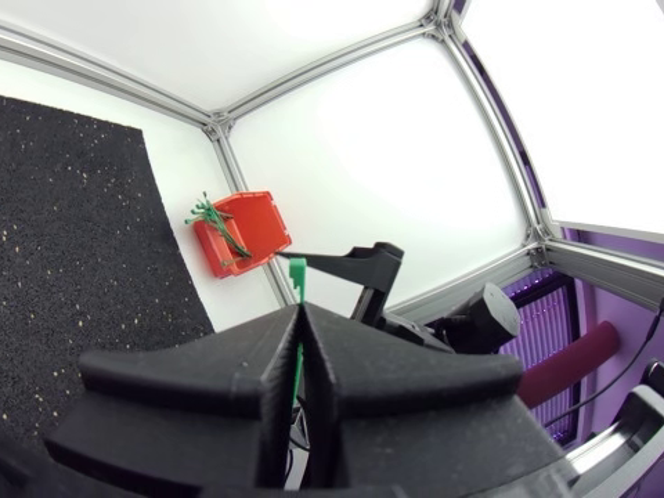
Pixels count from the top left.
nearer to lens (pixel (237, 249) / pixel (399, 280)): Pixel (237, 249)
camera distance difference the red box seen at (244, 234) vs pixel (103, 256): 17.3in
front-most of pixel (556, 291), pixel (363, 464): Pixel (363, 464)
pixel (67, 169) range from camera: 11.6in
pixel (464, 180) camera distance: 31.5in
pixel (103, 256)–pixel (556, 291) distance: 123.4in
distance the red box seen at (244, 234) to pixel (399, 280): 17.3in
